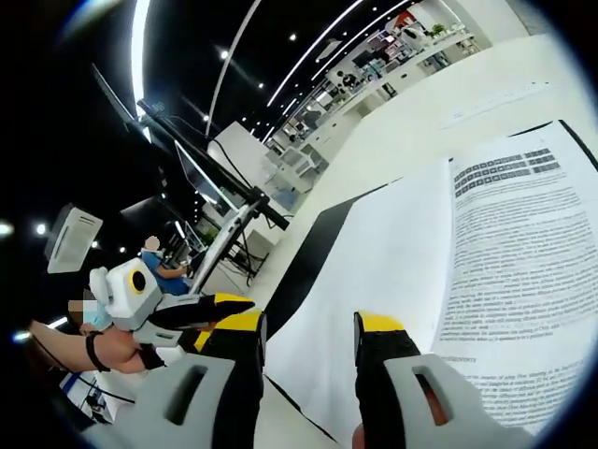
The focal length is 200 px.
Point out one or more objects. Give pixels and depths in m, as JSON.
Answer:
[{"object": "blank page", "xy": [392, 272], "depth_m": 0.169}]

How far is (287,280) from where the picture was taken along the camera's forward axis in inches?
13.44

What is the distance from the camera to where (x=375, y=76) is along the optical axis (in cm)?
395.9

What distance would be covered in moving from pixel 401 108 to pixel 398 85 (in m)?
1.64

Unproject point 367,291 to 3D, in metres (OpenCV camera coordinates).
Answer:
(0.059, 0.060, 0.179)

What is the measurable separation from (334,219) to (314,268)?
0.353 ft

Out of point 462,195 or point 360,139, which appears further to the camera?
point 360,139

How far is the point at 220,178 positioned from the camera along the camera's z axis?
0.56 m

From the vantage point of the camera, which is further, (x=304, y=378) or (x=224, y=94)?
(x=224, y=94)

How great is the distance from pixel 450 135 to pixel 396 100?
1.895 feet

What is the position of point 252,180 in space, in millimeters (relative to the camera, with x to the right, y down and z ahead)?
(-1197, -1084, 4182)

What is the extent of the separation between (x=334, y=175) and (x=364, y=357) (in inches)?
21.28

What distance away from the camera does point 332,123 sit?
2.40 metres

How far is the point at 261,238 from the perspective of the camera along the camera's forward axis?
6.097 feet

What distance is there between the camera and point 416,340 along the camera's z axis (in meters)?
0.10

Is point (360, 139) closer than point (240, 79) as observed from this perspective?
Yes

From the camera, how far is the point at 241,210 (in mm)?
442

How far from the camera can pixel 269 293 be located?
0.36 m
